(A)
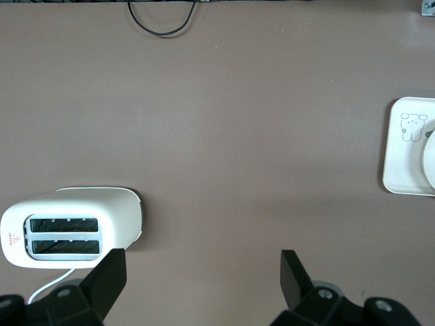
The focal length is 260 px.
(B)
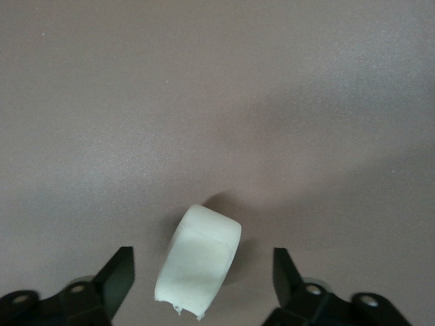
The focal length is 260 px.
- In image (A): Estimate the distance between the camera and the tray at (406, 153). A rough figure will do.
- About 24 in.
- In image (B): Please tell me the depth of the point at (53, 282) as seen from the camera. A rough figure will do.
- Depth: 8 in.
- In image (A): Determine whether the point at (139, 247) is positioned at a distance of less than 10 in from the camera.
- Nope
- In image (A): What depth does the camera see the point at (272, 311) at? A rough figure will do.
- Close to 26 in.
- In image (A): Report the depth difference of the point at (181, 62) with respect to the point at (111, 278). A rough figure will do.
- Roughly 19 in farther from the camera.
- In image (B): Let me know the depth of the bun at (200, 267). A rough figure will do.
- I'd estimate 6 in.
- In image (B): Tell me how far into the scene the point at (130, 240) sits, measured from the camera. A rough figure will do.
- Somewhere near 7 in.
